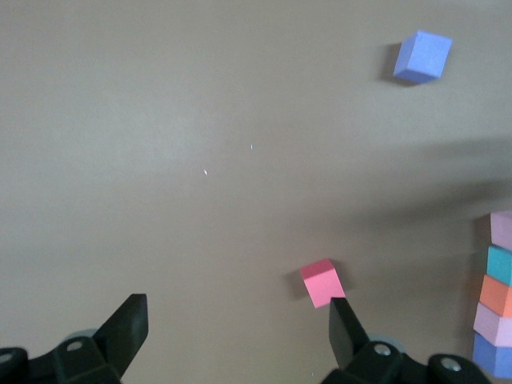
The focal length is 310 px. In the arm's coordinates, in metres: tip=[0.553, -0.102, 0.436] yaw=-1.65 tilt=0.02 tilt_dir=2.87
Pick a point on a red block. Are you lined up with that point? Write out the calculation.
Red block: pixel (322, 282)
Going straight down, the gripper lands at: (254, 202)
Error right in the image ≈ 0.121 m
Error up in the image ≈ -0.143 m
Image right, in the arm's axes = (cos(yaw), sin(yaw)) = (cos(-1.65), sin(-1.65)) = (-0.079, -0.997)
Image up, in the arm's axes = (-sin(yaw), cos(yaw)) = (0.997, -0.079)
Move = error right × image right + error up × image up = 0.121 × (-0.079, -0.997) + (-0.143) × (0.997, -0.079) = (-0.152, -0.109) m
Goal = tip + move = (0.553, -0.102) + (-0.152, -0.109) = (0.401, -0.211) m
Distance to move = √((-0.152)² + (-0.109)²) = 0.187 m
Lined up (within 0.02 m)? 0.187 ≥ 0.02, so no
